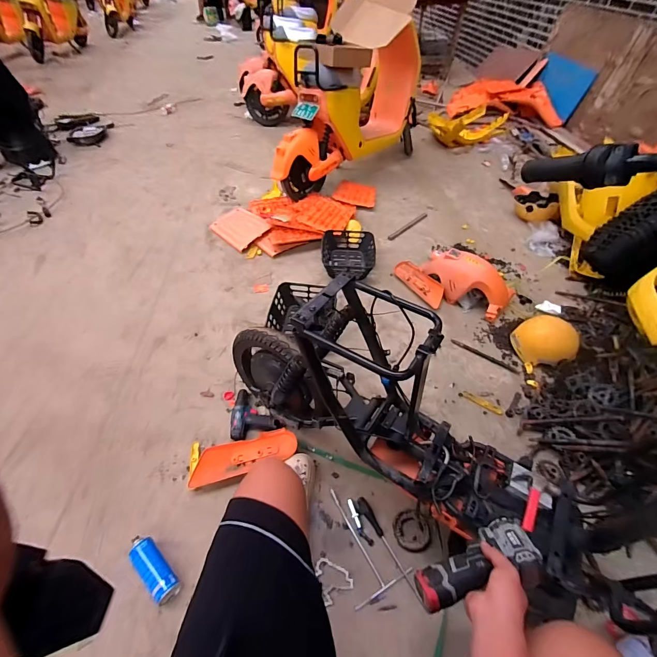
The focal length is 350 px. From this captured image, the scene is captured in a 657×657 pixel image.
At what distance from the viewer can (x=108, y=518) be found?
1054mm

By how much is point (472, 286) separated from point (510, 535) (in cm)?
134.6

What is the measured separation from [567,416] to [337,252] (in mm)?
1436

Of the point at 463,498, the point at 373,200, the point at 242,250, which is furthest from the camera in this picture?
the point at 373,200

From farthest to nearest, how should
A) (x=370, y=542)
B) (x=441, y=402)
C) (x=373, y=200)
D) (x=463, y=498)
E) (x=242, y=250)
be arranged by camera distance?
(x=373, y=200), (x=242, y=250), (x=441, y=402), (x=370, y=542), (x=463, y=498)

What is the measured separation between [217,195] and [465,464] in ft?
8.239

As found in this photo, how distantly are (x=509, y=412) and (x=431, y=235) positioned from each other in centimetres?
133.2

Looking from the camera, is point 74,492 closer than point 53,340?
Yes

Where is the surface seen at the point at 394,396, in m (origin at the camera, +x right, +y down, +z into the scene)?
(0.192, 0.197, 1.001)

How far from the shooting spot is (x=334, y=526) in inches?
41.40

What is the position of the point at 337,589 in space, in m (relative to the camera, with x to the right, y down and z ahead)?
(0.023, 0.718, 0.951)

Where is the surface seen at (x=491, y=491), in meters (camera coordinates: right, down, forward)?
(0.417, 0.417, 0.884)

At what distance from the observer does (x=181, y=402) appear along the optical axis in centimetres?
134.7

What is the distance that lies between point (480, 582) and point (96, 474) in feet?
3.857

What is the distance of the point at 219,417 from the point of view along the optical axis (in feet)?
4.240

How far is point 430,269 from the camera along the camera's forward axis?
187.6 cm

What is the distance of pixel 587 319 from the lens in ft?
6.088

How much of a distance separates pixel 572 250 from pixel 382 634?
7.962ft

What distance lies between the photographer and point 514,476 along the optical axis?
0.873 metres

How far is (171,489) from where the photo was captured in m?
1.109

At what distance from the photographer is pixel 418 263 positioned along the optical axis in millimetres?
2097

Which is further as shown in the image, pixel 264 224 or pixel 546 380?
pixel 264 224

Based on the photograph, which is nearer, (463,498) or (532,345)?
(463,498)
